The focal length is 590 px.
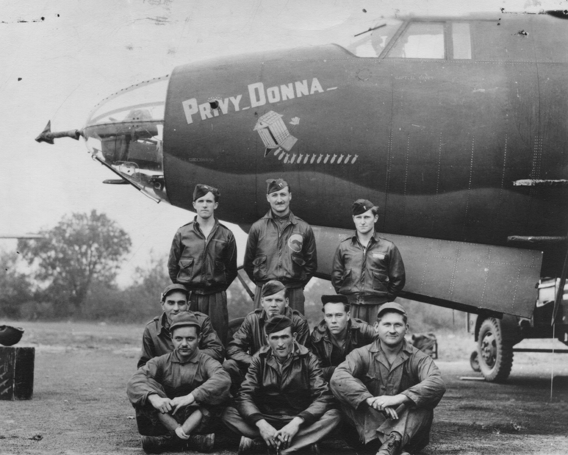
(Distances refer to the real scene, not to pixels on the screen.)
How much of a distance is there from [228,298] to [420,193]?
50.3 feet

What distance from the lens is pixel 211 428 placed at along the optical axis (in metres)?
4.36

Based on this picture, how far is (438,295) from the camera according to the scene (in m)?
5.44

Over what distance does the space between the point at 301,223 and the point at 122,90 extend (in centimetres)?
241

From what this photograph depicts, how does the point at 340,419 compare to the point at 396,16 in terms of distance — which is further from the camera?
the point at 396,16

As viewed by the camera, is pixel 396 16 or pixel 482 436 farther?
pixel 396 16

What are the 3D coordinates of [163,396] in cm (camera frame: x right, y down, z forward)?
(-88, 124, 429)

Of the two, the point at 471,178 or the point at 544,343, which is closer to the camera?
the point at 471,178

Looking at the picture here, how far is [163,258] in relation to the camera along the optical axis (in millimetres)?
20094

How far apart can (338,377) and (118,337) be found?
48.3 ft

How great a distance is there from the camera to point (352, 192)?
562cm

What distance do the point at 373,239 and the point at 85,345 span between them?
1228 cm

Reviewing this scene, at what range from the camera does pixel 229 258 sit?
5.30 meters

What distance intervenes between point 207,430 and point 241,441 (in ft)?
1.11

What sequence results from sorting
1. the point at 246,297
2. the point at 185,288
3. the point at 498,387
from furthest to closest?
the point at 246,297, the point at 498,387, the point at 185,288

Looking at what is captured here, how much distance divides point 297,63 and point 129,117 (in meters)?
1.76

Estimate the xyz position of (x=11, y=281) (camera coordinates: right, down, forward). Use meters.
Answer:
(-9.18, 1.80, 19.72)

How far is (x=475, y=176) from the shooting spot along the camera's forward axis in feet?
18.1

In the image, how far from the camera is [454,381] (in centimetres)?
968

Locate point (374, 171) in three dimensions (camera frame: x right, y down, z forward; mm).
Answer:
(859, -531, 5566)

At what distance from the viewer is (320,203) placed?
18.7 feet

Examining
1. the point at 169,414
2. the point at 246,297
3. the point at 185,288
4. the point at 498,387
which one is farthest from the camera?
the point at 246,297

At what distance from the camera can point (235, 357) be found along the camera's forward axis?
478 centimetres
